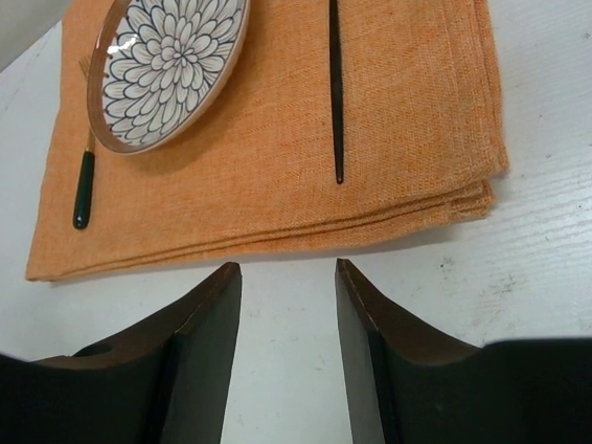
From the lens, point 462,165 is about 19.5 cm away.
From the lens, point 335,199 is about 24.4 cm away.
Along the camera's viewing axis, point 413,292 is 22.9 cm out.
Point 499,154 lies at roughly 20.6 cm from the camera.
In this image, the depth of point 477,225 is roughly 21.6 cm.
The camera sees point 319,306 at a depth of 26.0 cm.
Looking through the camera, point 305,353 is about 25.9 cm away.
